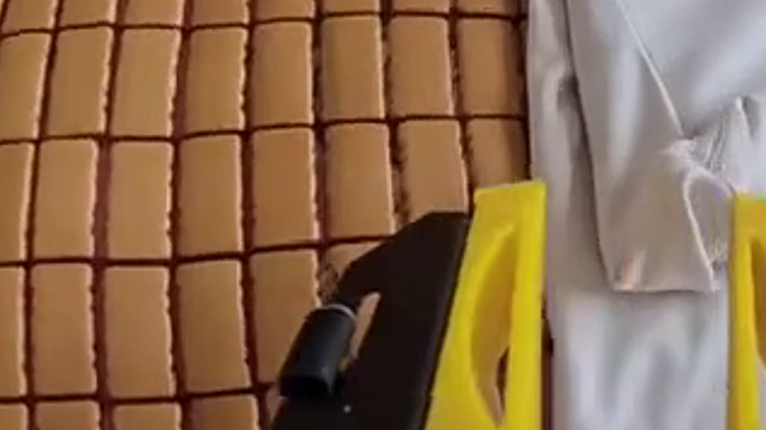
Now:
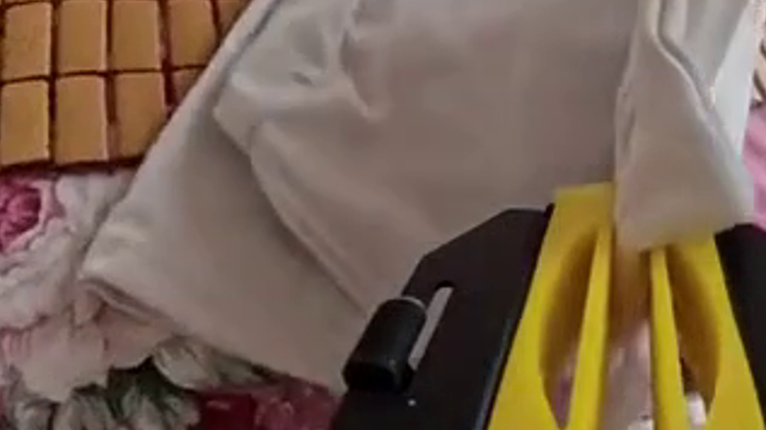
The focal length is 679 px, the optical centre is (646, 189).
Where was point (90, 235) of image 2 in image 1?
out of view
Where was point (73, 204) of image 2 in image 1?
out of view
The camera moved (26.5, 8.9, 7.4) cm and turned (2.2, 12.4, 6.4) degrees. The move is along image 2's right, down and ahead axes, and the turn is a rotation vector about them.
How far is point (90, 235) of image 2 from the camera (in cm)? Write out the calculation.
In image 1: out of view, so can't triangulate
Depth by eye ≈ 19.8 cm
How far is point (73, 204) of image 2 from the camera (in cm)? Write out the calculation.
In image 1: out of view, so can't triangulate
Depth by eye ≈ 19.7 cm
